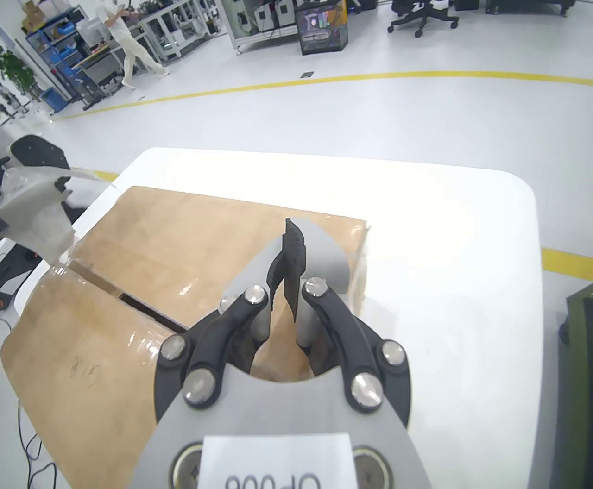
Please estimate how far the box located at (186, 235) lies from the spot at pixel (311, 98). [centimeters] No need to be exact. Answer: In the real scene, the box located at (186, 235) and the spot at pixel (311, 98) are separated by 194 cm, point to point.
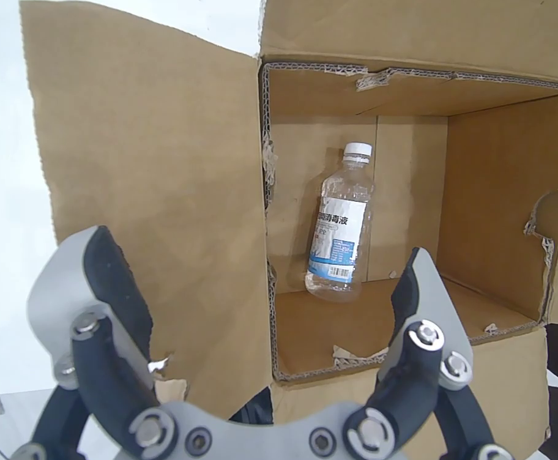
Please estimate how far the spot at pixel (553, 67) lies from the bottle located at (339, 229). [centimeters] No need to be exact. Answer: In the real scene, the spot at pixel (553, 67) and the bottle located at (339, 229) are separated by 22 cm, point to point.
